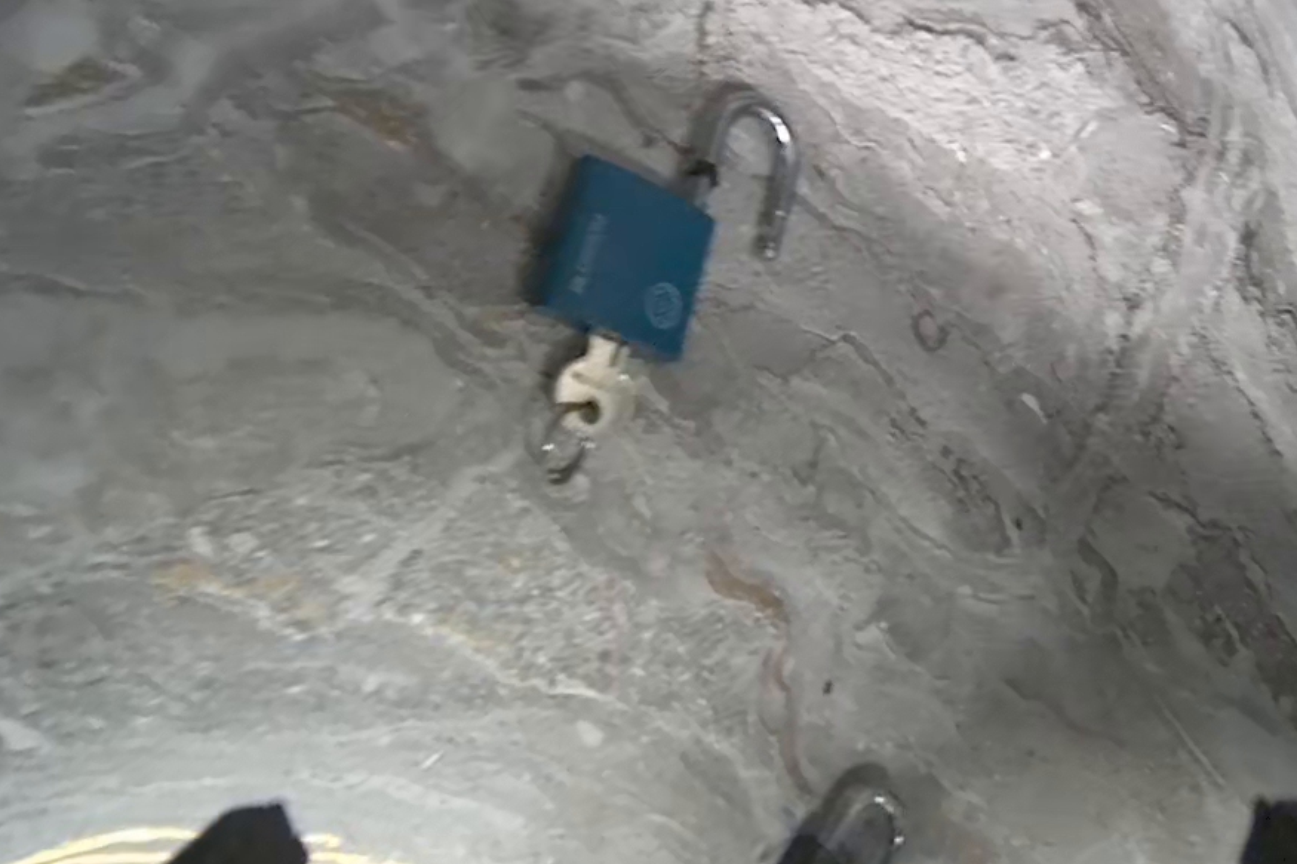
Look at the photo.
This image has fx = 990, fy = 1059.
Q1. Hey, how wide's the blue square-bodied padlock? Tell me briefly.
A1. Maybe 0.035 m.

